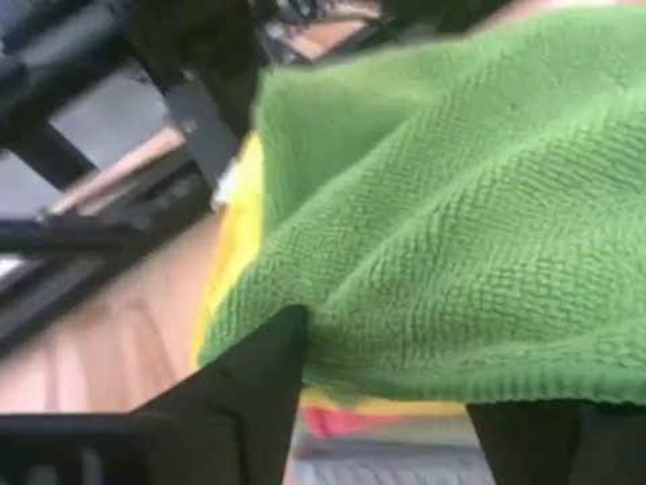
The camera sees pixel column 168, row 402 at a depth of 6.1 centimeters.
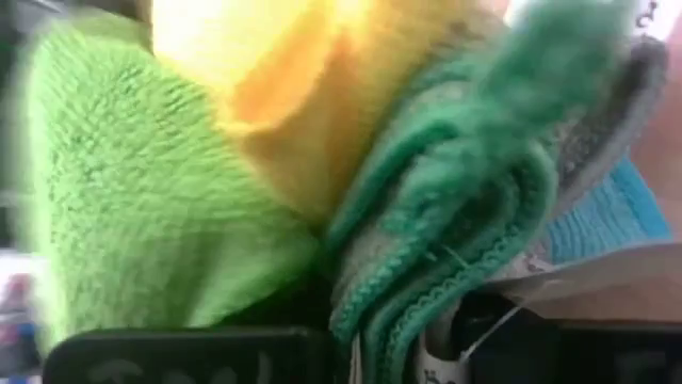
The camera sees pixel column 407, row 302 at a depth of 6.5 centimeters.
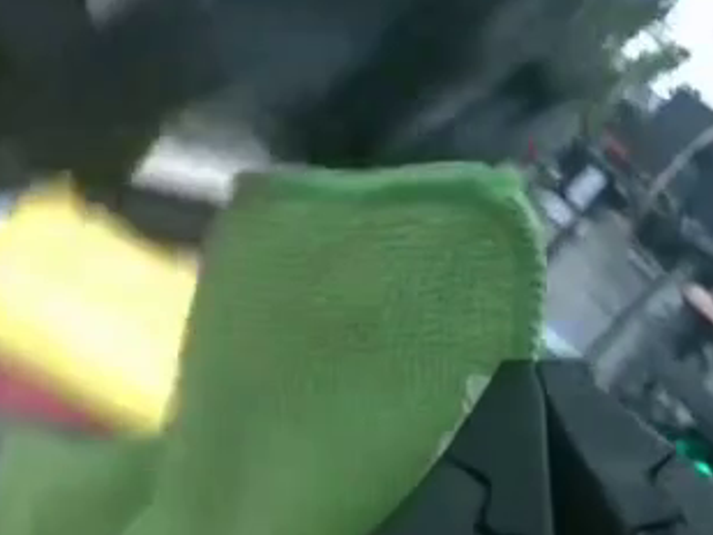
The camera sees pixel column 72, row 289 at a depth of 38.8 centimeters.
